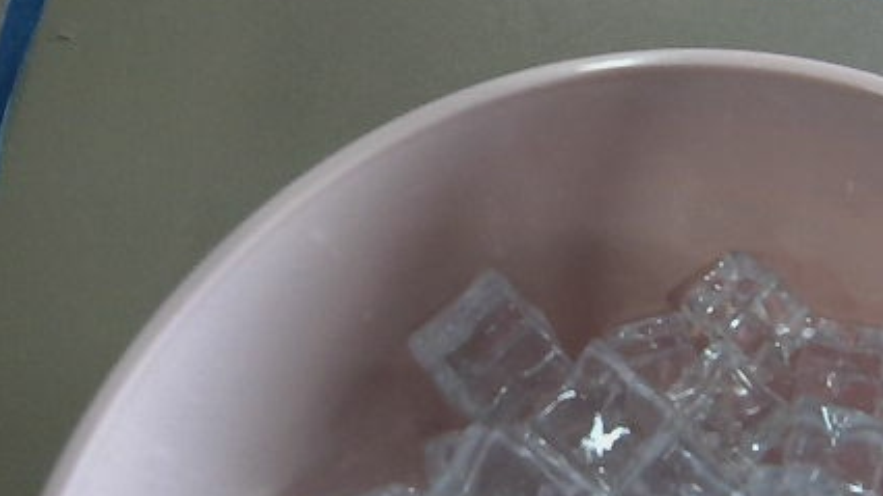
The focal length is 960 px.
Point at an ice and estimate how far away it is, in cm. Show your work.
Location: (490, 351)
Edge pixels: (450, 305), (536, 403)
Size in pixels = √((536 − 450)² + (403 − 305)²) = 130 px
Actual size ≈ 2.7 cm
Distance from the camera = focal length × actual size ÷ size in pixels = 960 × 2.7 ÷ 130 = 19.9 cm
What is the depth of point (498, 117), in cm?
16.0
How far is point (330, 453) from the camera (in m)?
0.195
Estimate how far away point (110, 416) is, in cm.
13.8
